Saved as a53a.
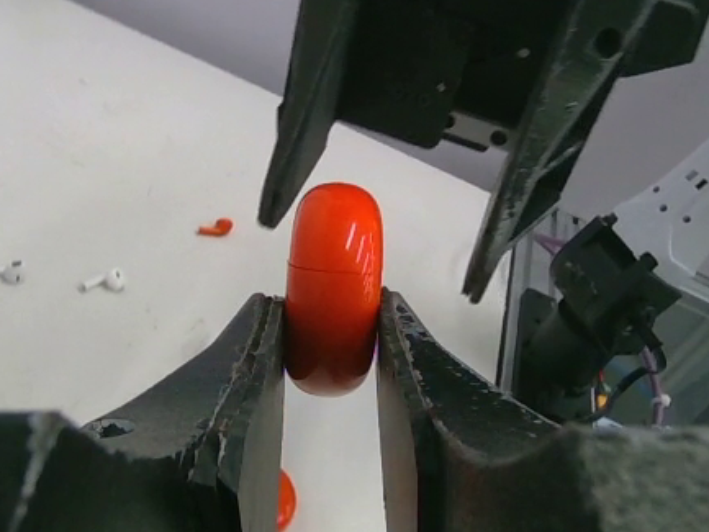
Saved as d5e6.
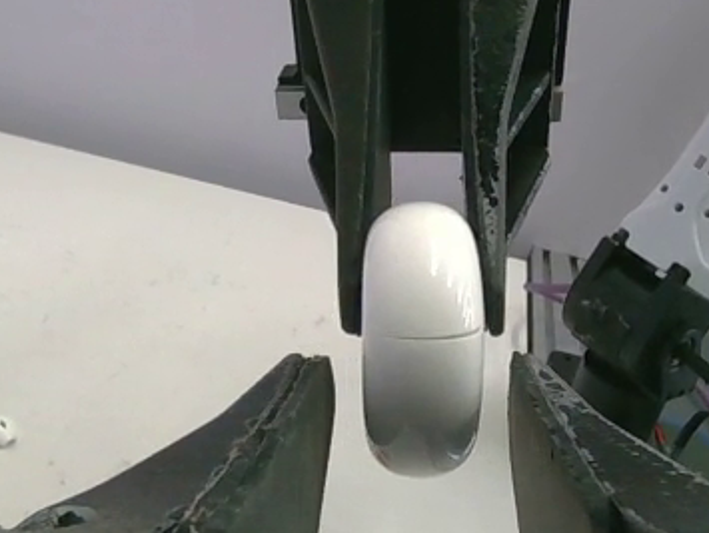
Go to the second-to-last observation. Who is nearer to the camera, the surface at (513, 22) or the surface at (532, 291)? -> surface at (513, 22)
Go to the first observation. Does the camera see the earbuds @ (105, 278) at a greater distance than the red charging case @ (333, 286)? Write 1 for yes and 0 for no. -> 1
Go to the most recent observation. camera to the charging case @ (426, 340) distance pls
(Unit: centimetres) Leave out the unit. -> 12.2
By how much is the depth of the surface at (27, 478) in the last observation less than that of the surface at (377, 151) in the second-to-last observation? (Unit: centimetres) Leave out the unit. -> 34.1
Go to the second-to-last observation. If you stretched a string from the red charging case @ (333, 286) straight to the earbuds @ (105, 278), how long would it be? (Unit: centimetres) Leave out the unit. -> 39.1
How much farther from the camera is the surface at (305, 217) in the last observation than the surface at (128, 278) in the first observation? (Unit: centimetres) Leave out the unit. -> 29.3
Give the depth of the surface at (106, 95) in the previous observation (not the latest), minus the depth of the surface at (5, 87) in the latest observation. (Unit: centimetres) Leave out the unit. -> -19.1
